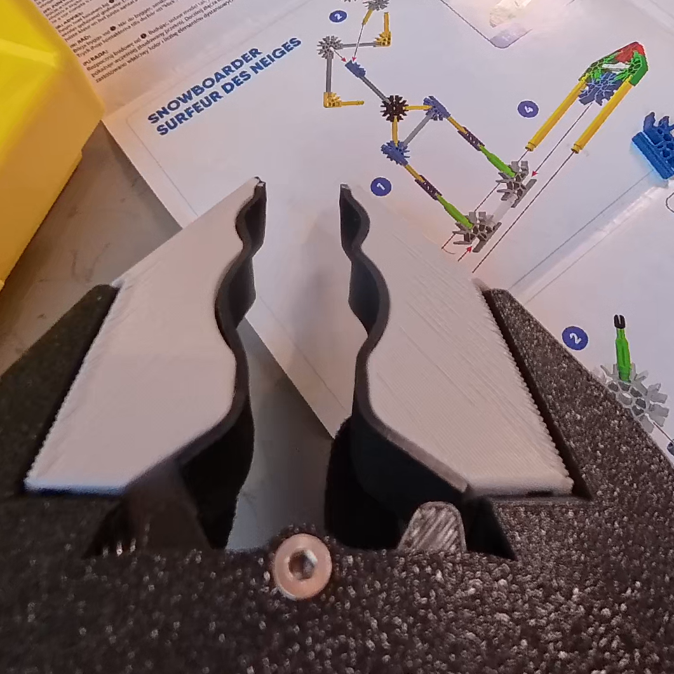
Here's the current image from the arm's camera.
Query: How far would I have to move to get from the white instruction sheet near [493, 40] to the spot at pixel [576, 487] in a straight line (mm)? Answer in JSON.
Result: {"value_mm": 171}
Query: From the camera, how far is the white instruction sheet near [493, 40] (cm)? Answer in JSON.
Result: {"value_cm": 17.8}
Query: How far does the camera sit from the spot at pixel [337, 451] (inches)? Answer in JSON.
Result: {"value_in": 6.0}
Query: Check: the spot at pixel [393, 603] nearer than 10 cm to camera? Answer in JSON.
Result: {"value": true}
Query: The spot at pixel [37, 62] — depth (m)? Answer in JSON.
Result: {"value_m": 0.124}
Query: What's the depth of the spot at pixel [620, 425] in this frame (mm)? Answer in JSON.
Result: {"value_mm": 77}
